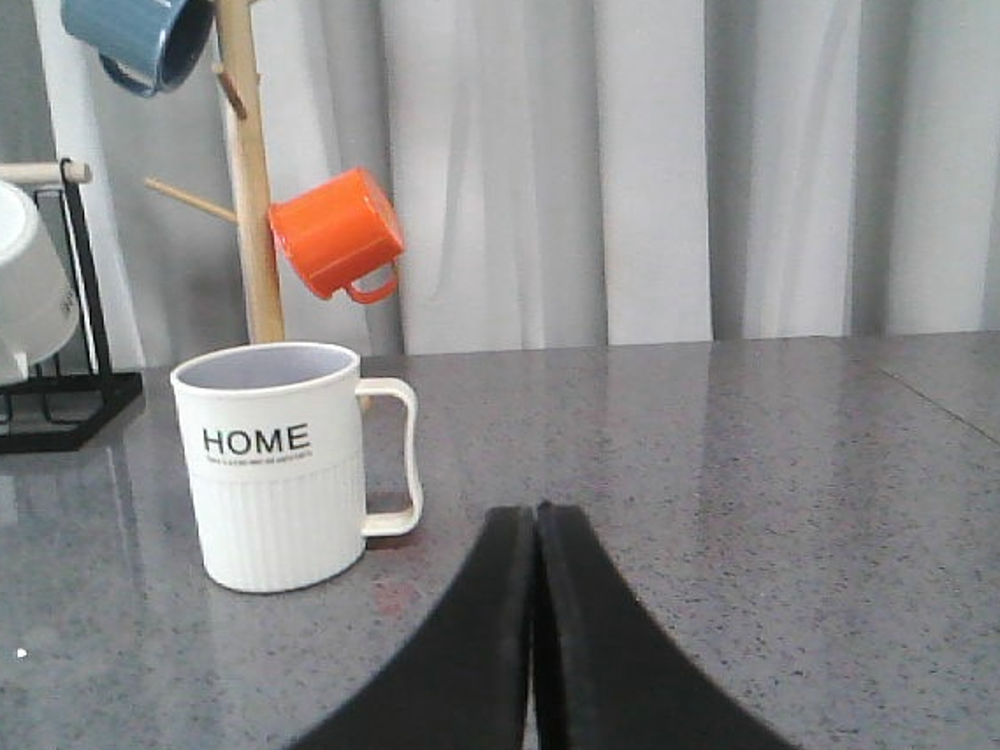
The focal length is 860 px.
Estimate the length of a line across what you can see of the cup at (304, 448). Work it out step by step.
Physical size ≈ 11.9 cm
Edge pixels: (285, 342), (327, 577)
Apparent size = √((327 - 285)² + (577 - 342)²) = 239 px
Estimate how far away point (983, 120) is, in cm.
72.4
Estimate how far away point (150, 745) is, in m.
0.297
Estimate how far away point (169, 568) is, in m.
0.415
